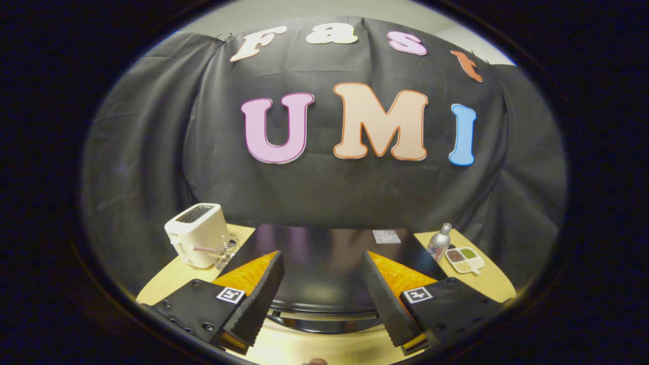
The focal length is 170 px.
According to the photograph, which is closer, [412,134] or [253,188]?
[412,134]

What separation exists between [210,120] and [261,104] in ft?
0.94

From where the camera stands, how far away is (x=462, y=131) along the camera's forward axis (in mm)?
475

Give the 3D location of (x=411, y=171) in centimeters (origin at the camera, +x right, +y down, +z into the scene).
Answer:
(30.9, -7.4, 55.7)

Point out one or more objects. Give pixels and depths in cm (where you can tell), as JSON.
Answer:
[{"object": "silver bottle", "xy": [439, 242], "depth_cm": 36.5}, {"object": "white two-slot toaster", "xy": [196, 234], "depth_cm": 31.2}, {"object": "toaster oven", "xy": [324, 284]}, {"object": "white divided dish", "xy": [464, 259]}, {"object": "white label", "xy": [386, 236]}]

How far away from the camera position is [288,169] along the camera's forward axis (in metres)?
0.59

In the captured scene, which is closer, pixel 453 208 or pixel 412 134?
pixel 412 134

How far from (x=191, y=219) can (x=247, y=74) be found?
2.261 feet

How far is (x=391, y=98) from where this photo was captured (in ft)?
1.55

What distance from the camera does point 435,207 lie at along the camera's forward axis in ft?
1.96

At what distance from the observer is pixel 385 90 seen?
0.47m

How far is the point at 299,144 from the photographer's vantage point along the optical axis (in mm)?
561

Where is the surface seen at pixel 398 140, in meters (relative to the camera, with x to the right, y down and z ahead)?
(0.245, -0.196, 0.521)

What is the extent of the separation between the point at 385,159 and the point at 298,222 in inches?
17.10

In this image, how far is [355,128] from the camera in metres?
0.52

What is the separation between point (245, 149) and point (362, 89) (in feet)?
1.68

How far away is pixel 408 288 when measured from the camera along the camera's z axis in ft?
0.24
